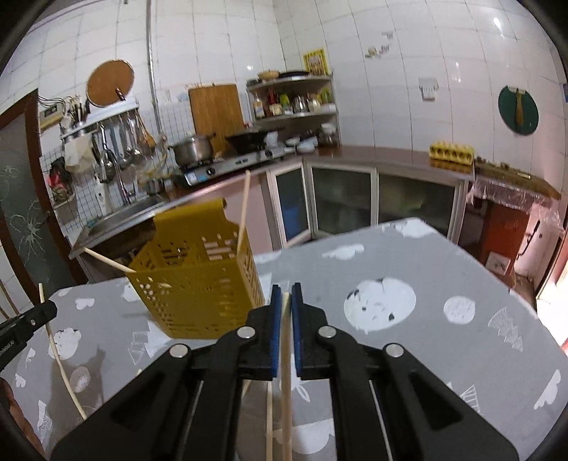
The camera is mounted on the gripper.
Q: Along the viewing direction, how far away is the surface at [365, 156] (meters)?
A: Depth: 1.22 meters.
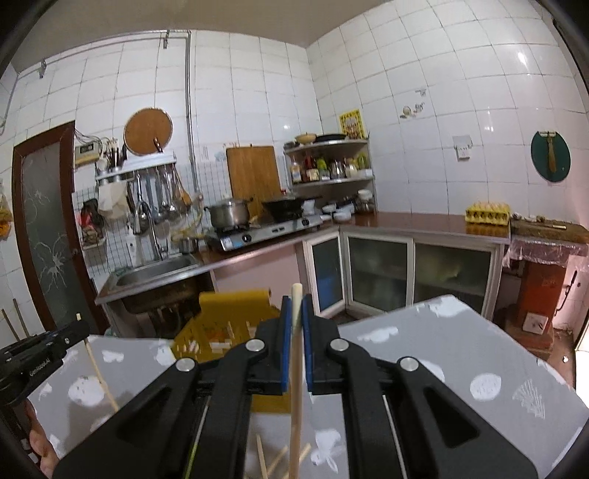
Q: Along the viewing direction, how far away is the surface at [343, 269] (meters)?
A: Depth: 1.61 meters.
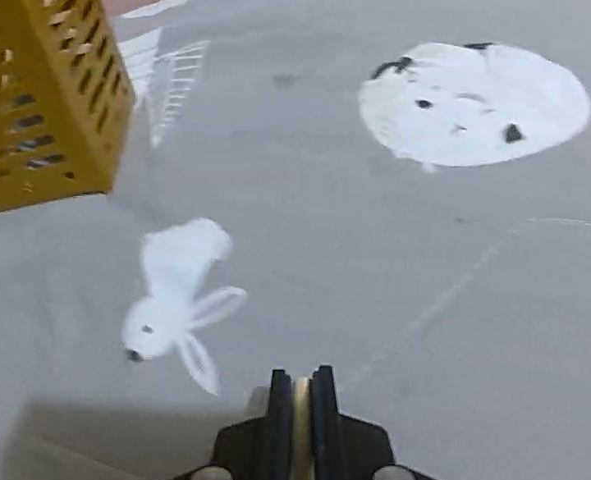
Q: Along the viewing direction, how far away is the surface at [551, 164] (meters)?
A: Depth: 0.18 meters.
